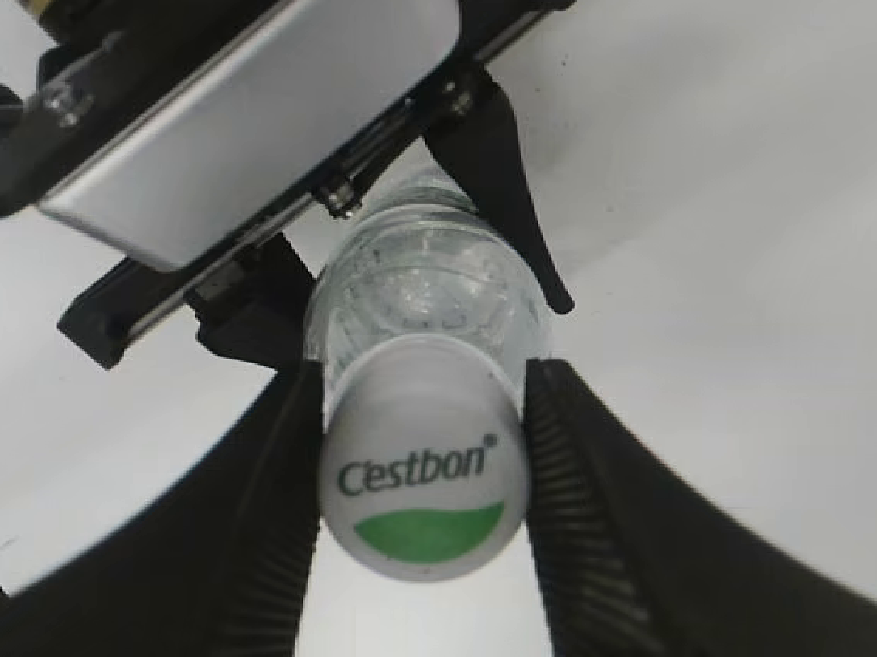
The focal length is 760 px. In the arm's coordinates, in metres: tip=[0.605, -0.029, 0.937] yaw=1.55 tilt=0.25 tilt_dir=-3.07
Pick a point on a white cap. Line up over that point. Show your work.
White cap: at (423, 478)
Going straight down, the gripper lands at: (427, 416)
Offset right in the image ≈ 0.000 m
Offset up in the image ≈ 0.000 m
Image right, in the arm's axes = (cos(yaw), sin(yaw)) = (cos(1.55), sin(1.55)) = (0.021, 1.000)
Image up, in the arm's axes = (-sin(yaw), cos(yaw)) = (-1.000, 0.021)
Move = offset right × image right + offset up × image up = 0.000 × (0.021, 1.000) + 0.000 × (-1.000, 0.021) = (0.000, 0.000) m
Target = tip + move = (0.605, -0.029) + (0.000, 0.000) = (0.605, -0.029) m
Length of the move = √(0.000² + 0.000²) = 0.000 m
Lined up before moving (within 0.02 m)? 0.000 < 0.02, so yes
